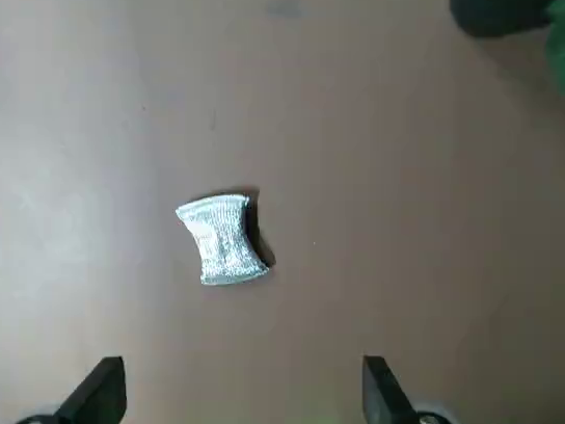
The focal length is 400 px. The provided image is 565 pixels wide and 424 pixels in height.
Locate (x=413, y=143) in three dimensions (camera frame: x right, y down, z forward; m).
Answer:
(0.158, -0.082, 0.490)

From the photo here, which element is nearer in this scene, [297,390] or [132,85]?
[132,85]

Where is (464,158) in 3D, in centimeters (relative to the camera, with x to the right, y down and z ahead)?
(22.1, -6.5, 49.5)

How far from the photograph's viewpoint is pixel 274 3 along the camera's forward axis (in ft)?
1.46

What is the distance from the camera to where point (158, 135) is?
487 mm

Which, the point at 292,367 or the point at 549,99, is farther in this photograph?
the point at 292,367

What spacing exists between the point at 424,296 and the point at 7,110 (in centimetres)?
58.4

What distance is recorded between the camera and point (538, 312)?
1.823 feet

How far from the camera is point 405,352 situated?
577 millimetres

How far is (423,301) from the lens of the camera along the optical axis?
1.812 feet

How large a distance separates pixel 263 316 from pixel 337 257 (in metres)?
0.13

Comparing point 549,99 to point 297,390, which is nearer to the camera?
point 549,99

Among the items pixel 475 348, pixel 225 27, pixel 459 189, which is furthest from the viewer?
pixel 475 348

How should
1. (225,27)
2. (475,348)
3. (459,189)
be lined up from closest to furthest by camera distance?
1. (225,27)
2. (459,189)
3. (475,348)

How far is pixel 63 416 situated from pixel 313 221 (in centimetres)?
43.0

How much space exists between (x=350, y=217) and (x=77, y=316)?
40.8 centimetres

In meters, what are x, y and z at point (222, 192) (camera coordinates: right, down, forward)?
(-0.076, -0.024, 0.508)

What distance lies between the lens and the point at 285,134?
0.49 m

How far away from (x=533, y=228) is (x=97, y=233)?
56.6 centimetres

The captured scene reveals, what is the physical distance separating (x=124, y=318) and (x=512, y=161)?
1.812ft

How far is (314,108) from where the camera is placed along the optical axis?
47.8 cm

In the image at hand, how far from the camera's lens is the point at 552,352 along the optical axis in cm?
57.4

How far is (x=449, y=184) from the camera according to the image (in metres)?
0.51
